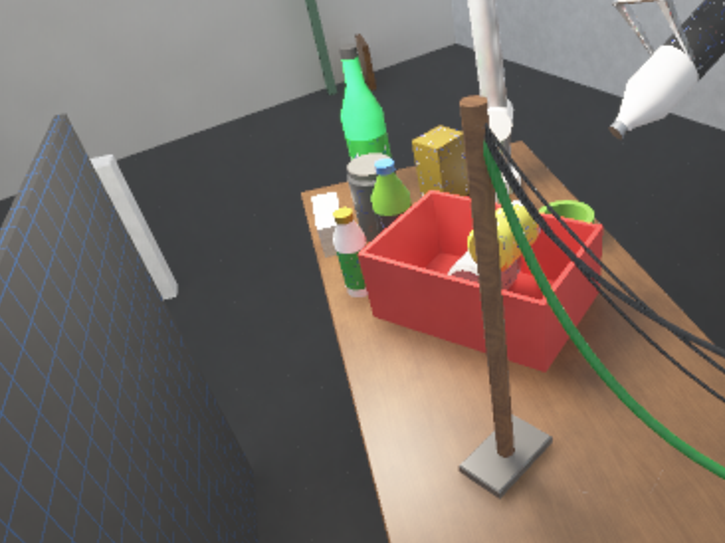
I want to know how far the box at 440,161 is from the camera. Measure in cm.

Roughly 120.2 centimetres

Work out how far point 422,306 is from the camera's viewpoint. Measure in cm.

Roughly 93.3 centimetres

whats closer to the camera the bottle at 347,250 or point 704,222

The bottle at 347,250

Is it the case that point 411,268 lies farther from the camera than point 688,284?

No

